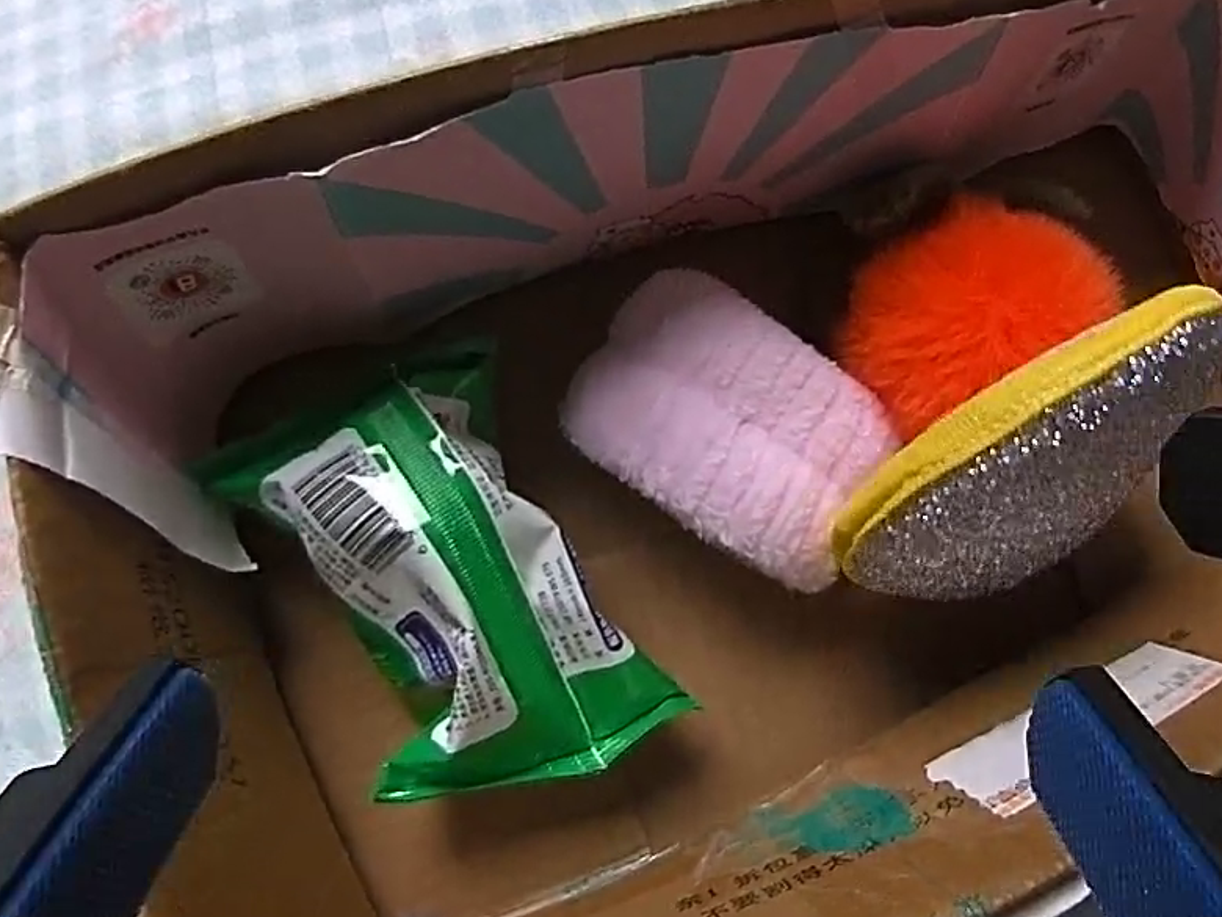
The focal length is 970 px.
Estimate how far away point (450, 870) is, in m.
0.219
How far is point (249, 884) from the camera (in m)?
0.158
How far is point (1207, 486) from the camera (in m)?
0.105
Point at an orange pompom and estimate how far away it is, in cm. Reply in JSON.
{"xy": [970, 295], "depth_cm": 20.9}
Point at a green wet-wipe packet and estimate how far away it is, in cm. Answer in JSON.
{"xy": [466, 593], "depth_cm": 19.4}
